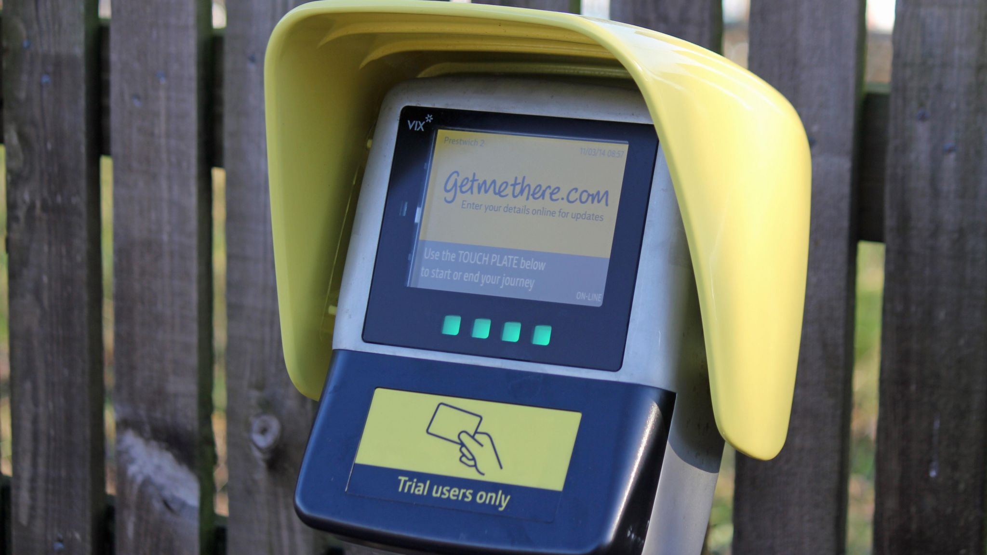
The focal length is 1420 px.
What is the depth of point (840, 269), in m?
1.05
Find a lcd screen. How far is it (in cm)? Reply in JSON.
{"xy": [518, 215], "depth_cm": 82.9}
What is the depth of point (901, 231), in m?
1.03
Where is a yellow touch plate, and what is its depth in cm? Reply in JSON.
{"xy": [485, 432], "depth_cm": 79.4}
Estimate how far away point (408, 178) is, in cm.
85.9
